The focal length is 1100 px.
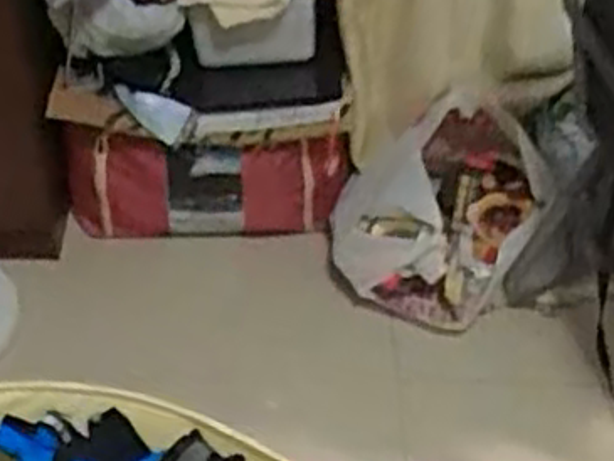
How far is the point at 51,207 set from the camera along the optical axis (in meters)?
1.980

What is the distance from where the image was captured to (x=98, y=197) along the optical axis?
1.948 metres

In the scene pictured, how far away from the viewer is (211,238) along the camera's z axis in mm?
2083

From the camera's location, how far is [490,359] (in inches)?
75.67

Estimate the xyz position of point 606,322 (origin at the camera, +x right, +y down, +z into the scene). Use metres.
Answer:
(0.487, 0.151, 1.875)

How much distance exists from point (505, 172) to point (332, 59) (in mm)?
346

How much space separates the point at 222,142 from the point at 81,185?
283 mm

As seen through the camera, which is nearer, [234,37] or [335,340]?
[234,37]

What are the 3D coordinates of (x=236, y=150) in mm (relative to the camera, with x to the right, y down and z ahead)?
(-120, -134, 1859)

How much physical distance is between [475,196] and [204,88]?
1.605 feet

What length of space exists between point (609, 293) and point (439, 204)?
0.320 metres

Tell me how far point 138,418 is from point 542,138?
4.423ft

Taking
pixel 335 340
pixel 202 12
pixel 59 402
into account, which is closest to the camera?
pixel 59 402

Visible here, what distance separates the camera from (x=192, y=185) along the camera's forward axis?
188.8 cm

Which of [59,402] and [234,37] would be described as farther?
[234,37]

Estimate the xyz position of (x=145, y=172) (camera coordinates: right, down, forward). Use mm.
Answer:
(-280, -101, 1897)

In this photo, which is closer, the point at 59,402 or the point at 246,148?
the point at 59,402

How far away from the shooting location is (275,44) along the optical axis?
1.835m

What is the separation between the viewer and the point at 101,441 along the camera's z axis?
77.0cm

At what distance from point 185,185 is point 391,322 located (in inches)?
17.64

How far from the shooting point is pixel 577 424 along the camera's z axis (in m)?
1.927

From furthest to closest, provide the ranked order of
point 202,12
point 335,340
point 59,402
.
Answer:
1. point 335,340
2. point 202,12
3. point 59,402

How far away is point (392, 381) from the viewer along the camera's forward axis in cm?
207.2
